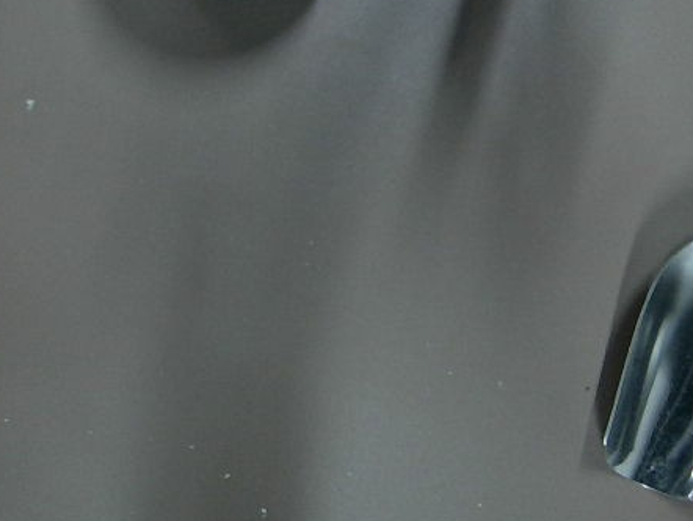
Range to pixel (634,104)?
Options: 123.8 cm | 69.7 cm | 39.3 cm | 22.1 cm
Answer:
39.3 cm
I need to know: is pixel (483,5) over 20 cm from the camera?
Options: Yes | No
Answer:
Yes
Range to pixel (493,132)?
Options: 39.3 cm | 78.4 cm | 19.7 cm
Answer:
39.3 cm
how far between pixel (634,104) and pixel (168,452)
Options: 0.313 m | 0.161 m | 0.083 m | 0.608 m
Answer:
0.313 m
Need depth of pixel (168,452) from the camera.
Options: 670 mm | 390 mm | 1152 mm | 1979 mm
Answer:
390 mm
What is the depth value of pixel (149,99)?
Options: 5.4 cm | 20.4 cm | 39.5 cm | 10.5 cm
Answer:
39.5 cm
